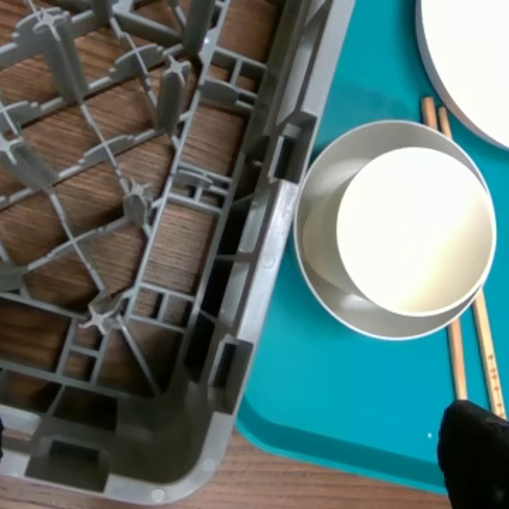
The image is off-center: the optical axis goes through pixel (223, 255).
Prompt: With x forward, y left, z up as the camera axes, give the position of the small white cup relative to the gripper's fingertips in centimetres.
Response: (11.3, -8.2, 4.6)

